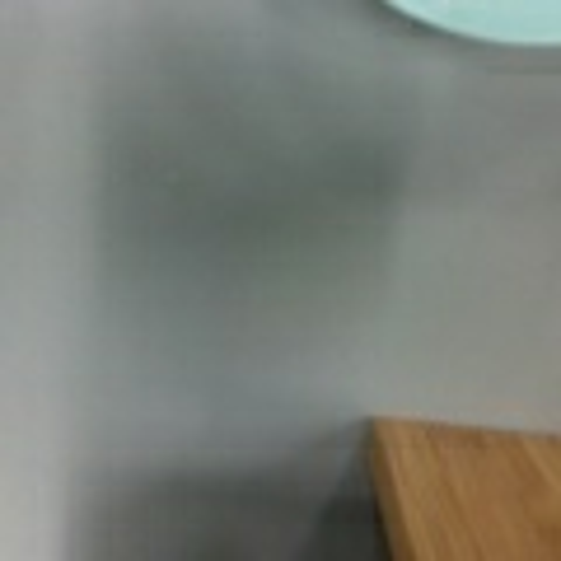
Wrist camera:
Find the depth of pixel (254,418). 227 millimeters
Is distance camera to pixel (278,16) smaller than 300 millimeters? True or false? true
What distance is pixel (189,329) from the camera at? 217 millimeters
How far apart are pixel (91,128) and pixel (278,16) in real space, point to point? 60 millimeters
Can you estimate how far pixel (63,77) is from pixel (301,95)? 65 millimeters
I'd like the distance from the camera to pixel (91,128). 199 millimeters
How far is pixel (91,81) from where the picture was taken? 196 millimeters
